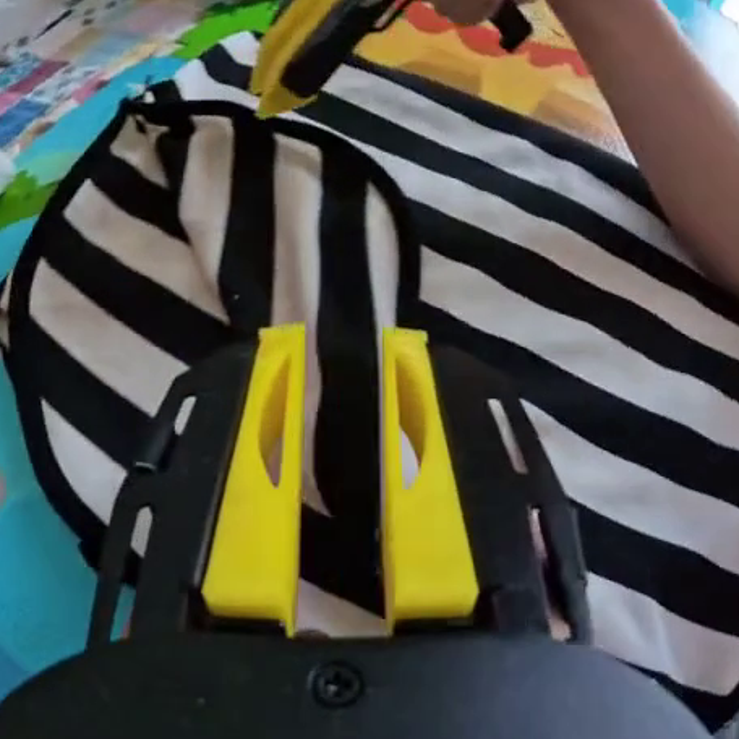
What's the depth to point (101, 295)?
Approximately 25.9 centimetres.
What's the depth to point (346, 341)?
Approximately 25.7 centimetres.
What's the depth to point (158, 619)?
Approximately 5.8 centimetres.
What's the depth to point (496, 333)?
Approximately 26.4 centimetres.
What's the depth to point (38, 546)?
Approximately 21.1 centimetres.
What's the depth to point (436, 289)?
Approximately 27.4 centimetres.
